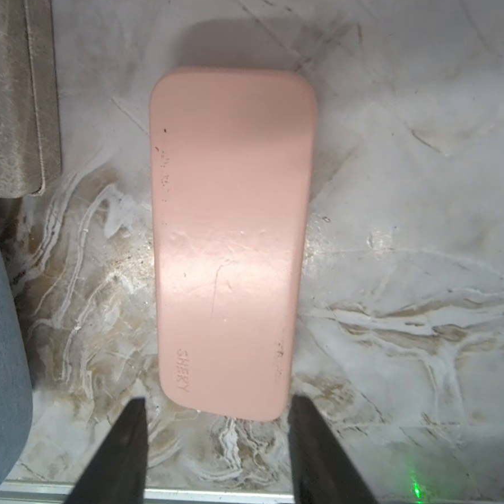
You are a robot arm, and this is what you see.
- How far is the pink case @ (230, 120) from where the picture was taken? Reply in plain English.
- Looks like 15.2 cm.
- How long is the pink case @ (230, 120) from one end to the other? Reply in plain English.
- It's about 15.9 cm long.
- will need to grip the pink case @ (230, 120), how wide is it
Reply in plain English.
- Around 6.7 cm, I'd say.
